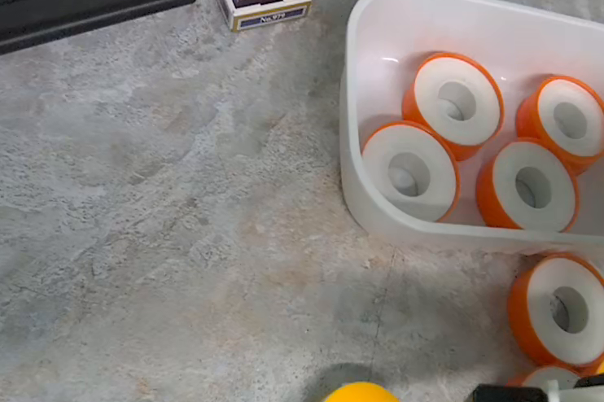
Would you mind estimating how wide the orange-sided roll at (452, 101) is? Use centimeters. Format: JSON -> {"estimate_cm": 7.0}
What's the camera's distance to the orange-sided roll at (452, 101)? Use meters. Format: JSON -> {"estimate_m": 0.417}
